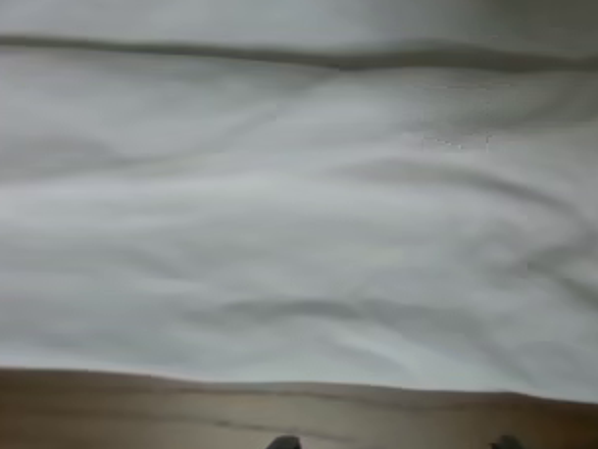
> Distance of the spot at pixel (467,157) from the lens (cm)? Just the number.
21.3
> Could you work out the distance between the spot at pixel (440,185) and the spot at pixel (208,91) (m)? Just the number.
0.085
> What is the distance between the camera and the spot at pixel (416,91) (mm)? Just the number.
214
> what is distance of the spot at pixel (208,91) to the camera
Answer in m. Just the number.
0.224
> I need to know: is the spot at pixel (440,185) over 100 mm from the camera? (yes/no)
yes
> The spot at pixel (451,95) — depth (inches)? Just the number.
8.4
